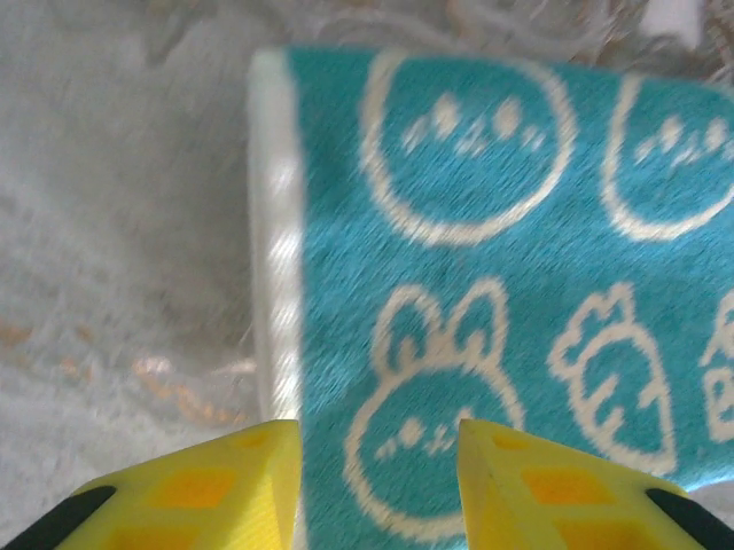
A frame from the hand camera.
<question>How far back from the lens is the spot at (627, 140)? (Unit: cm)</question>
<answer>10.6 centimeters.</answer>
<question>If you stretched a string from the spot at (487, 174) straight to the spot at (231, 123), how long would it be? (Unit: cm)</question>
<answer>5.8 centimeters.</answer>
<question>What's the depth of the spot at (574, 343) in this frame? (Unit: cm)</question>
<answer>12.5 centimeters.</answer>
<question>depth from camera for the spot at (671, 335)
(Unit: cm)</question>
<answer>13.6 centimeters.</answer>
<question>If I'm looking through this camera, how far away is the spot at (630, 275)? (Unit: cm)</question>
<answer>12.4 centimeters.</answer>
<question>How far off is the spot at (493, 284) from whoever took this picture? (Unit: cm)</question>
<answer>11.1 centimeters.</answer>
